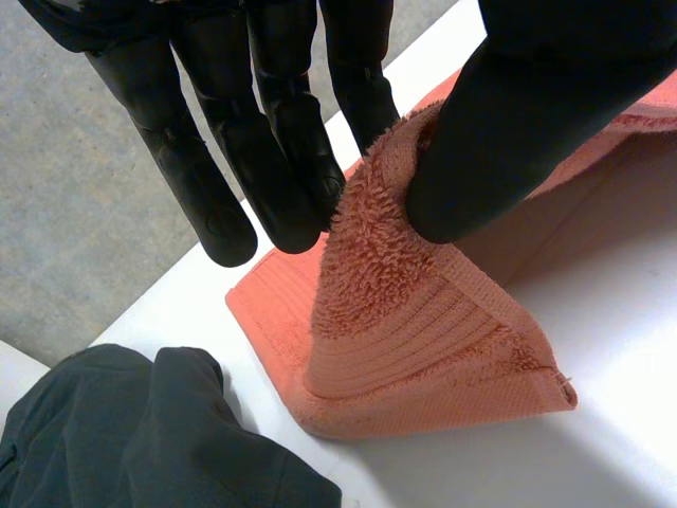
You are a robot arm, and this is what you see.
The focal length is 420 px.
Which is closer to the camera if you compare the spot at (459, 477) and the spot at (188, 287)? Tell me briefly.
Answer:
The closer one is the spot at (459, 477).
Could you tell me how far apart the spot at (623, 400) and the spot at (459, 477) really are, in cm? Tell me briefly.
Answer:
Straight line: 7.5 cm.
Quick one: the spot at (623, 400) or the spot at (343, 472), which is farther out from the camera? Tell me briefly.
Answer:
My answer is the spot at (343, 472).
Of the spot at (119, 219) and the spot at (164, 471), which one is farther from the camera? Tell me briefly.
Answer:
The farther one is the spot at (119, 219).
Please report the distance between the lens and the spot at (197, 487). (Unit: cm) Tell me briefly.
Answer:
Somewhere near 17.4 cm.
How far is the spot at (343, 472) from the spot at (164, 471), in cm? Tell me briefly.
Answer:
approx 9.1 cm
